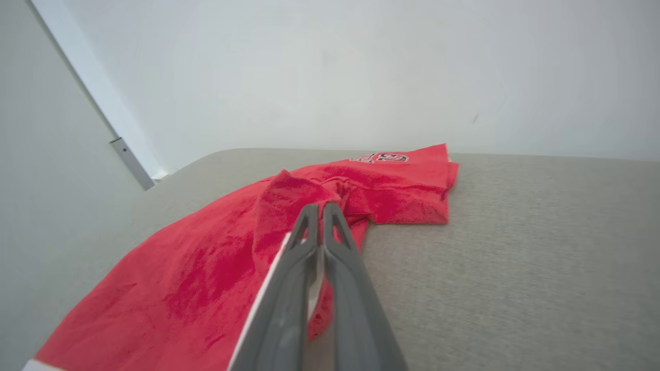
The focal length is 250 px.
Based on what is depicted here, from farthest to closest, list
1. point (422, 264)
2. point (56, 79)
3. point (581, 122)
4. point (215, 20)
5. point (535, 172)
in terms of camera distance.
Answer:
point (56, 79) > point (215, 20) > point (581, 122) > point (535, 172) > point (422, 264)

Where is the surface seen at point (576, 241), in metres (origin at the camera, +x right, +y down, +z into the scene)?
(0.179, 0.027, 0.177)

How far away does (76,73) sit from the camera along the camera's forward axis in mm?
777

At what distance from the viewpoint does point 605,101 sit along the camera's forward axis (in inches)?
13.21

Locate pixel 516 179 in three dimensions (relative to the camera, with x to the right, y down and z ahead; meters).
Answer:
(0.191, -0.025, 0.256)

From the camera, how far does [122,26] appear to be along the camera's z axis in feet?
2.227

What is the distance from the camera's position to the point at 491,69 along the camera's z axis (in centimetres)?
38.0

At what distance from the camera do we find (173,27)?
0.606 m

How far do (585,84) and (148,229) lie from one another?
65.8cm

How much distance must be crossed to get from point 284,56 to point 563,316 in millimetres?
581

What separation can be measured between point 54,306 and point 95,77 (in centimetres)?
90.8

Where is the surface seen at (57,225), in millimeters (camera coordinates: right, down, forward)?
(-879, 71, 768)

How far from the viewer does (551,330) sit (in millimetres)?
137

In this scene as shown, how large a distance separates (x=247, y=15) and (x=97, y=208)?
2.763ft

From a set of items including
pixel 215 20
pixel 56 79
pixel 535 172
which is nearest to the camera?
pixel 535 172

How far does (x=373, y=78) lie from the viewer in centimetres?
46.7

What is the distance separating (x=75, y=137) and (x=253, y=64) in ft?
2.338

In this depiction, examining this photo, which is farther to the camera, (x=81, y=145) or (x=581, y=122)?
(x=81, y=145)

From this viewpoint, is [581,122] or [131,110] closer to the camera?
[581,122]

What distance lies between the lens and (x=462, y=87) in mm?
411

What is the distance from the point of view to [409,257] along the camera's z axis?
20.3 cm

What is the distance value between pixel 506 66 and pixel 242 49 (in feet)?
1.696

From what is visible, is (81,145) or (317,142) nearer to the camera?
(317,142)
